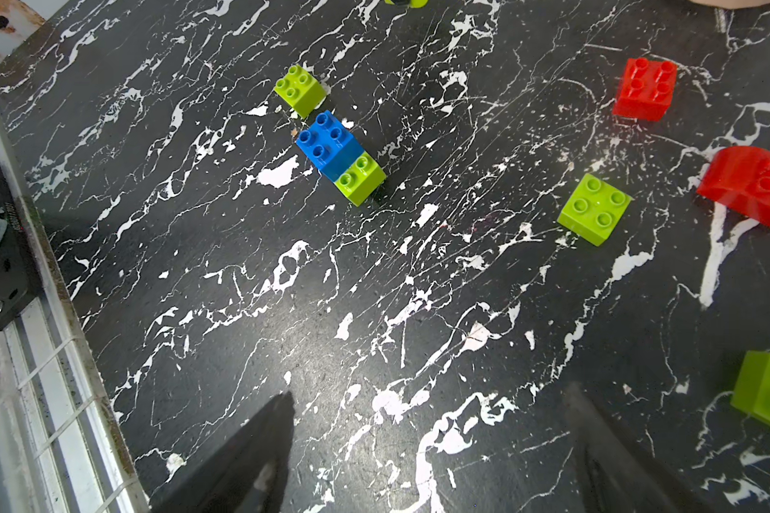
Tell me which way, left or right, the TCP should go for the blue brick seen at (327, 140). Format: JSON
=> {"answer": "left"}
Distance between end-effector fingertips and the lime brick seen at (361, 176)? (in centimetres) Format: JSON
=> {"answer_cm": 16}
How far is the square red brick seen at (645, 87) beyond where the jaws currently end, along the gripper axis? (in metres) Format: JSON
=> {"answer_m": 0.18}
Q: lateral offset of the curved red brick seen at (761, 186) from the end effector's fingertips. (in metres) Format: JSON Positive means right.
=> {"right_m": 0.19}
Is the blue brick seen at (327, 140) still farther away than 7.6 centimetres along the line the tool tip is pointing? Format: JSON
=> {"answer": true}
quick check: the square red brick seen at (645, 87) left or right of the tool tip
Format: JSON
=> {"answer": "right"}
